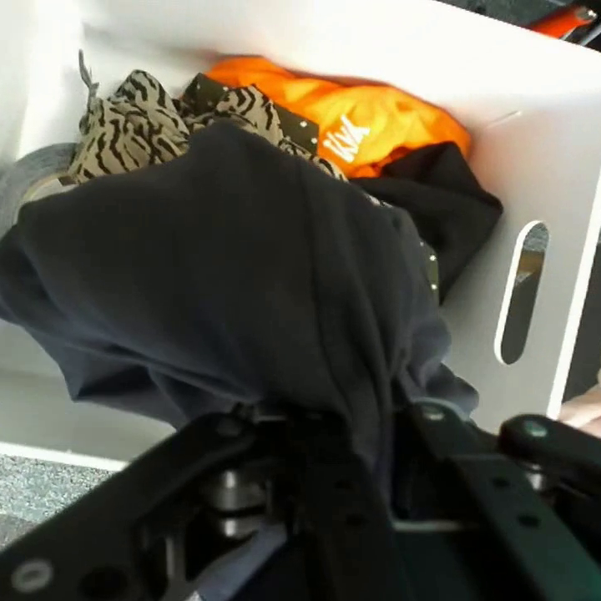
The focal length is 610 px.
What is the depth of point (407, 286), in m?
0.135
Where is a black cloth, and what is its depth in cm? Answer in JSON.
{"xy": [427, 184], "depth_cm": 44.9}
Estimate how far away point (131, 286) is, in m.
0.139
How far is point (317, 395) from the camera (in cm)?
12.3
